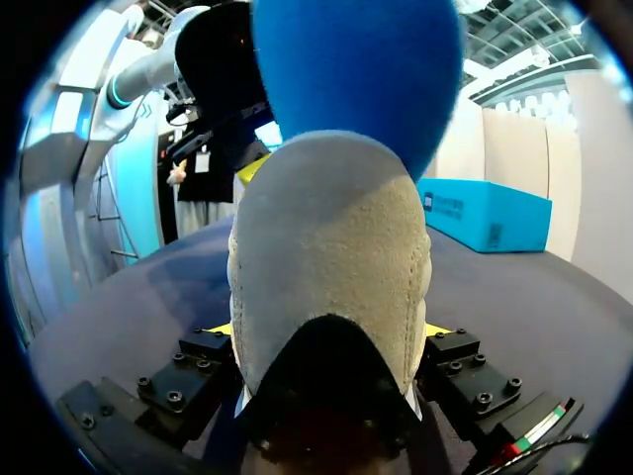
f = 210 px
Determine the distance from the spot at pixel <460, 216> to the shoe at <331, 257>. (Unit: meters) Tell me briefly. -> Straight line: 0.453 meters.
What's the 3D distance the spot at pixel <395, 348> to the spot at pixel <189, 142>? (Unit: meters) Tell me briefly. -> 0.164 meters or so.
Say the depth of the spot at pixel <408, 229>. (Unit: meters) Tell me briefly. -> Around 0.064 meters.
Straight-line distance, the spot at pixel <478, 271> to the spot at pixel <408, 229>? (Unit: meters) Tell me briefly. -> Around 0.283 meters.
